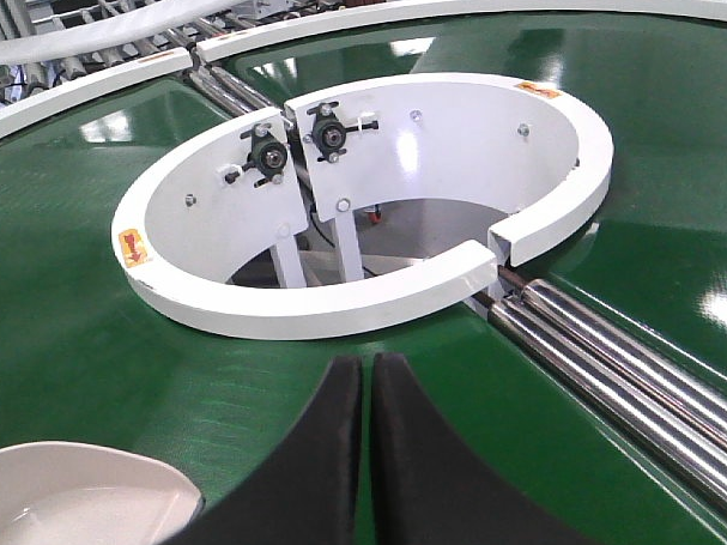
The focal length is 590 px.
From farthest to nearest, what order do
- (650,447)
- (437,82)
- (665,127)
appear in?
(437,82)
(665,127)
(650,447)

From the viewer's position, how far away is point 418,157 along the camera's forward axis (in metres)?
1.044

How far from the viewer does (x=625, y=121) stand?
84.5 centimetres

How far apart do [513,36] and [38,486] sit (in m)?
1.157

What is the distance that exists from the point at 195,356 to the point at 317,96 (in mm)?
578

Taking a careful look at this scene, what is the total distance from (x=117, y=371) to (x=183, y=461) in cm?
14.4

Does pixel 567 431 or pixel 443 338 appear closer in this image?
pixel 567 431

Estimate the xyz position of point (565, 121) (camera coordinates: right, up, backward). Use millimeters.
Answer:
(269, 201, -783)

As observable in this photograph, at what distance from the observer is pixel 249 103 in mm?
1145

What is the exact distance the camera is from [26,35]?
212.4 centimetres

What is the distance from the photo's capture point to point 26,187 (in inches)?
37.52

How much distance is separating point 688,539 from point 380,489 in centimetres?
34.9

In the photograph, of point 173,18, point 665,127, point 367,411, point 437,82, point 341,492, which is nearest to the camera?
point 341,492

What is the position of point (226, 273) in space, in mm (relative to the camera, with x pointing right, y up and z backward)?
(-215, -2, -936)

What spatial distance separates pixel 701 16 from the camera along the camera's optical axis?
113.1cm

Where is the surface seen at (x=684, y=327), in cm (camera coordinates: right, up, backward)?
(27.7, -4.7, -51.5)

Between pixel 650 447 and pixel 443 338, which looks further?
pixel 443 338

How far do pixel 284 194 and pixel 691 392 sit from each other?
71.8 cm

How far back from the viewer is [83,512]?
45.2 centimetres

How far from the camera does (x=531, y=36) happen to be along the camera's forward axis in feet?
3.972

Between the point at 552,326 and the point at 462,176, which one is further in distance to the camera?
the point at 462,176

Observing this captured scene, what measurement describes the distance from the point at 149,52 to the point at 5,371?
134.6 centimetres

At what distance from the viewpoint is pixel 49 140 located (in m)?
1.111
